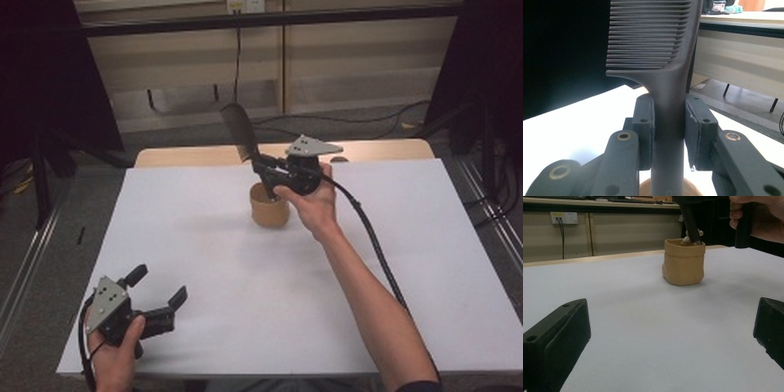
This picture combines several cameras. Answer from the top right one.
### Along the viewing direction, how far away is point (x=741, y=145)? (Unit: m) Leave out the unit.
0.063

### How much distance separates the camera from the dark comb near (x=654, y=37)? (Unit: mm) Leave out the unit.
83

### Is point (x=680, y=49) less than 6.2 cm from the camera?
no

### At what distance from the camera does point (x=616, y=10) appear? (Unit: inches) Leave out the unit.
3.3

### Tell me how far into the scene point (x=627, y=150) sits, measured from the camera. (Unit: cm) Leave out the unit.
6.0

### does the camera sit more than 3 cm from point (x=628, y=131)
yes

